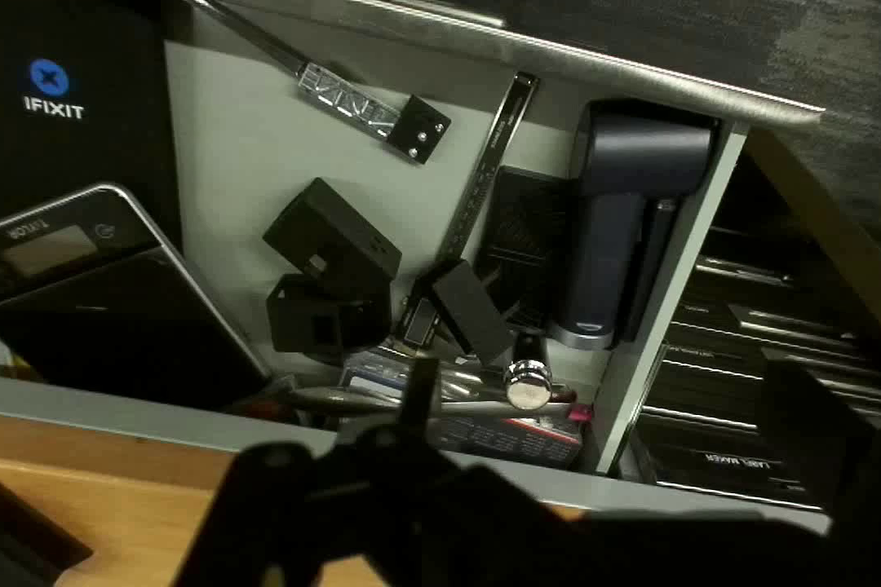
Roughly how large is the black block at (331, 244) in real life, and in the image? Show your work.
Physical size: about 8.3 cm
Endpoints: (288, 205), (381, 290)
Apparent size = sqrt((381 - 288)^2 + (290 - 205)^2) = 126 px
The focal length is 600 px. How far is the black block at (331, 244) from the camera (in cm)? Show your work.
Distance from the camera = focal length * physical size / apparent size = 600 * 8.3 / 126 = 39.5 cm
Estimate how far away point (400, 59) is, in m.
0.388
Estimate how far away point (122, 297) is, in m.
0.427
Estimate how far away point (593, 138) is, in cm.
36.4
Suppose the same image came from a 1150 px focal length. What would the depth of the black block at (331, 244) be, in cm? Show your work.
Distance from the camera = focal length * physical size / apparent size = 1150 * 8.3 / 126 = 75.8 cm
